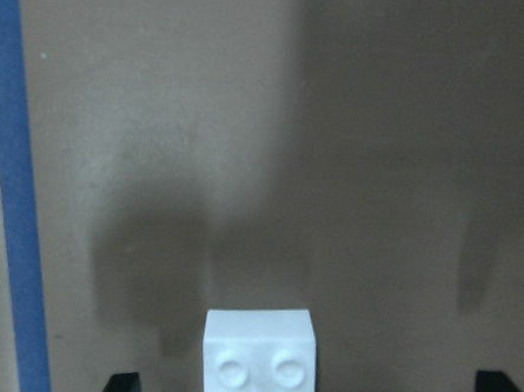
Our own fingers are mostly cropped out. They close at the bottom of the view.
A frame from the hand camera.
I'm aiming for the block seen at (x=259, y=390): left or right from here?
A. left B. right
A. left
